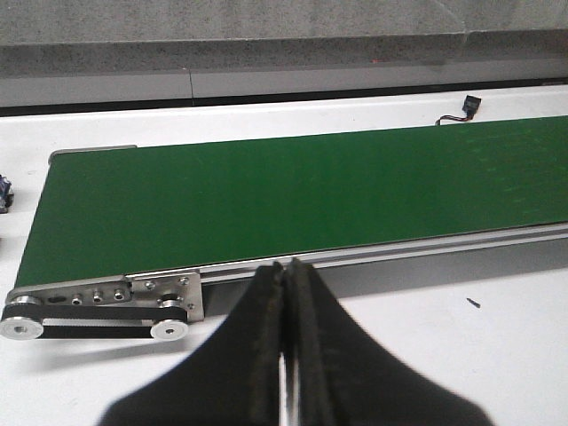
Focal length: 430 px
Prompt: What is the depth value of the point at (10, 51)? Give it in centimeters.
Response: 50.5 cm.

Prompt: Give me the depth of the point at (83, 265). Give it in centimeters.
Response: 31.9 cm.

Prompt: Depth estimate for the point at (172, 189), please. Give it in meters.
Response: 0.381 m.

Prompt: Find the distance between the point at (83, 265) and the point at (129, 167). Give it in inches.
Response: 4.4 in.

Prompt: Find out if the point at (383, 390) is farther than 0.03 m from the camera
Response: Yes.

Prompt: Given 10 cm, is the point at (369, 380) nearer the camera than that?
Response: Yes.

